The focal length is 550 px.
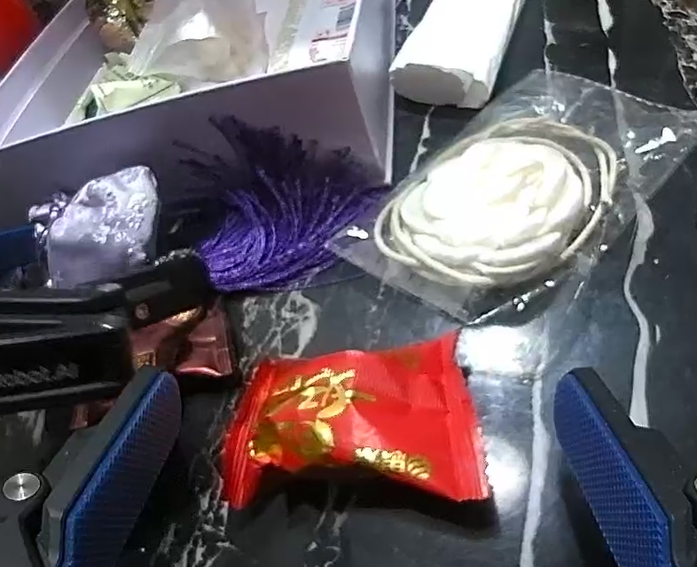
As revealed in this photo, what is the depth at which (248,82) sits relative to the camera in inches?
6.78

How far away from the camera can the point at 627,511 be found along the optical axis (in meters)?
0.079

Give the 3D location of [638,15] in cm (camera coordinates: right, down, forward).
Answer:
(15.0, -13.4, 22.8)

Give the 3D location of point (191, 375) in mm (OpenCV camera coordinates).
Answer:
(-54, 33, 182)

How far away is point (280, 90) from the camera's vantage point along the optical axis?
0.570 ft

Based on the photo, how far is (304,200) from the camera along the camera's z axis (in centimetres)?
20.1

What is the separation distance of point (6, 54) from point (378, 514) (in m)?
0.347

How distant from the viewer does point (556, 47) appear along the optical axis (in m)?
0.227

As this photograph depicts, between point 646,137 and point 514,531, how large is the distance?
14.4 centimetres

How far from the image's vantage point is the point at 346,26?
25.8 cm

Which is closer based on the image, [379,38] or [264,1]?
[379,38]

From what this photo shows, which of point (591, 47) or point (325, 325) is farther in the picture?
point (591, 47)

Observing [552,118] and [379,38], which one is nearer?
[552,118]

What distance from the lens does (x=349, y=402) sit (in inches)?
4.99

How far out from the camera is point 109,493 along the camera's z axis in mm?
85

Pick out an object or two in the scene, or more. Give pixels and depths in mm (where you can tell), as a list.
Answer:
- clear bag (504, 200)
- bright red candy packet (357, 431): 123 mm
- folded white cloth (464, 27): 220 mm

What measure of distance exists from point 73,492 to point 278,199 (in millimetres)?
144

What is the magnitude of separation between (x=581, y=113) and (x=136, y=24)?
0.275 m
